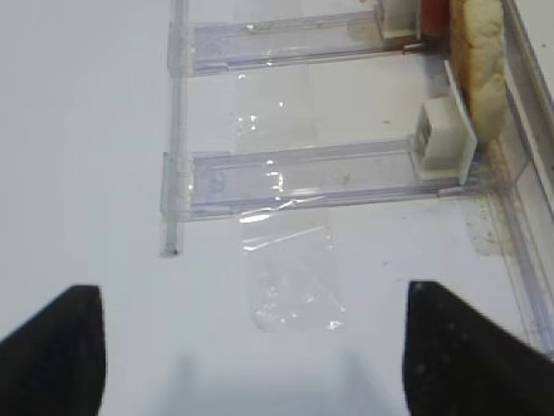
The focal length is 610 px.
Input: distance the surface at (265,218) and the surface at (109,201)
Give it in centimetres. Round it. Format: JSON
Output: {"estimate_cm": 8}
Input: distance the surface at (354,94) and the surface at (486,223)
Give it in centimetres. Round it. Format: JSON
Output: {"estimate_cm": 10}
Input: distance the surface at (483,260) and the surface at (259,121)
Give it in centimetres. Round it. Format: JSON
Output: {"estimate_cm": 14}
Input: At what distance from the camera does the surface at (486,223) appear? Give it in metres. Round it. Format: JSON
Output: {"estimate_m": 0.31}
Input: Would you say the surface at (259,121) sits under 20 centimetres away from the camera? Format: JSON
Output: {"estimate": false}
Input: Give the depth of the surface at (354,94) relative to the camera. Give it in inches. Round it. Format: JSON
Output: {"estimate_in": 14}
